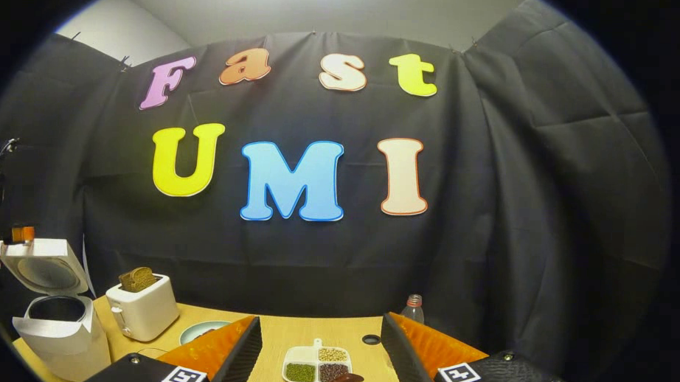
The depth of the spot at [473, 120] is 79.5 cm.
The depth of the spot at [382, 198] is 76.5 cm.
The depth of the spot at [227, 167] is 75.3 cm.
The depth of the spot at [327, 355] is 42.0 cm.
The depth of the spot at [332, 158] is 77.7 cm.
